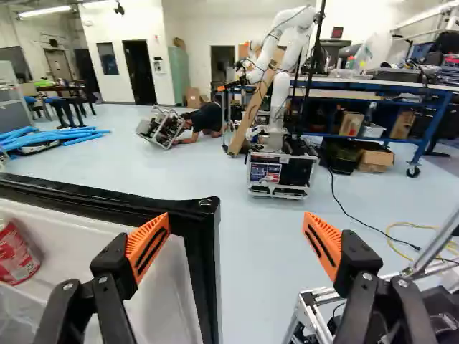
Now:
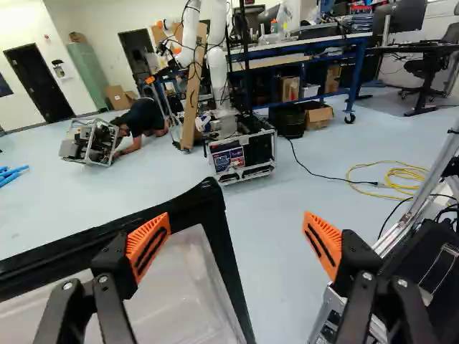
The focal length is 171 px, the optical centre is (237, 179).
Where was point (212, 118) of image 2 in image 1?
[262, 132]
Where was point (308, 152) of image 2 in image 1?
[349, 191]
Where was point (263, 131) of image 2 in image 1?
[306, 156]
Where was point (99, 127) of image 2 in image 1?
[171, 117]
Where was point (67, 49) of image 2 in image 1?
[168, 50]
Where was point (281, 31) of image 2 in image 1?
[356, 68]
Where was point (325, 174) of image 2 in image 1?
[363, 220]
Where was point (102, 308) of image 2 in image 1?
on the gripper
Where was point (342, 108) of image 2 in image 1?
[407, 158]
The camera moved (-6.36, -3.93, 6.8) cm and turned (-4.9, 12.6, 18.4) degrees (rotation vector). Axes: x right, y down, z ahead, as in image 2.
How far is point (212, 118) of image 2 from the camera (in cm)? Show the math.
Match in image 1: (262, 132)
Lens distortion: small
With the camera's turn undone = (262, 132) rotated by (4.9, -12.6, -18.4) degrees = (206, 116)
Parallax in x = 206 − 212 = -6 px, too small to triangulate
Estimated depth ≈ 146.8 cm
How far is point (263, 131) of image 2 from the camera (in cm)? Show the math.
Match in image 1: (306, 156)
Lens distortion: small
With the camera's turn undone = (306, 156) rotated by (4.9, -12.6, -18.4) degrees = (254, 129)
Parallax in x = 254 − 263 = -9 px, too small to triangulate
Estimated depth ≈ 131.9 cm
